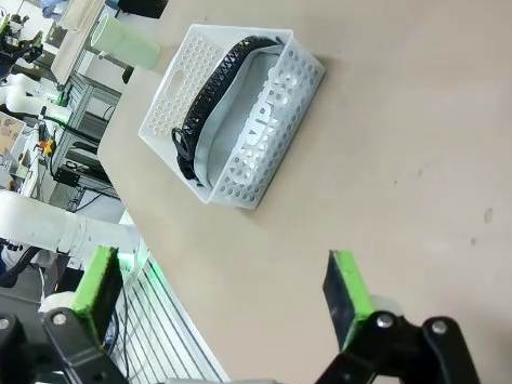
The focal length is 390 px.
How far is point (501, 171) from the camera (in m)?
0.24
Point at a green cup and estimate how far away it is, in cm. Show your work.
Pixel: (115, 39)
Edges: (95, 28), (156, 62)
Size in pixels = √((156 − 95)² + (62 − 28)²) = 70 px
Physical size ≈ 17.3 cm
Distance from the camera = focal length × physical size ÷ size in pixels = 390 × 17.3 ÷ 70 = 96.4 cm
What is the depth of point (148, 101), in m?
0.90
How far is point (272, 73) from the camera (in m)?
0.41
